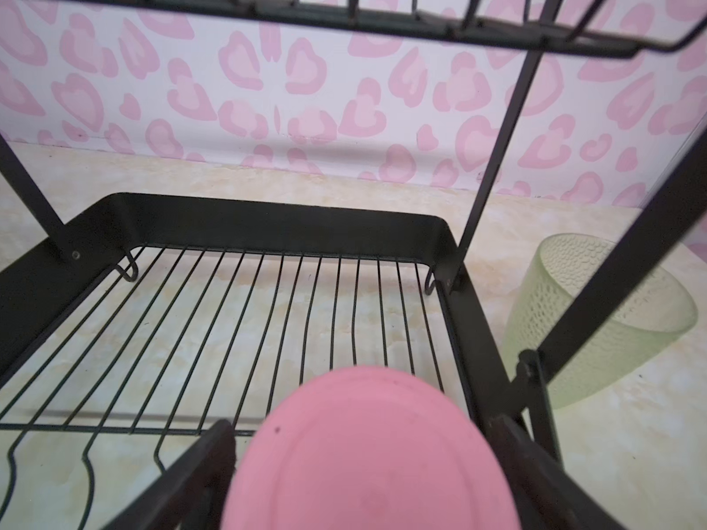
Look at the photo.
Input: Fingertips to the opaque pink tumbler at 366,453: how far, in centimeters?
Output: about 3.8cm
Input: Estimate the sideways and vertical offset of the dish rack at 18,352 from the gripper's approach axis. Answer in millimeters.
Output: 209mm left, then 39mm down
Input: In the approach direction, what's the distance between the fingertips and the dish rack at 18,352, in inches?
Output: about 3.2in
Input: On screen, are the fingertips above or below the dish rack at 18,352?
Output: below
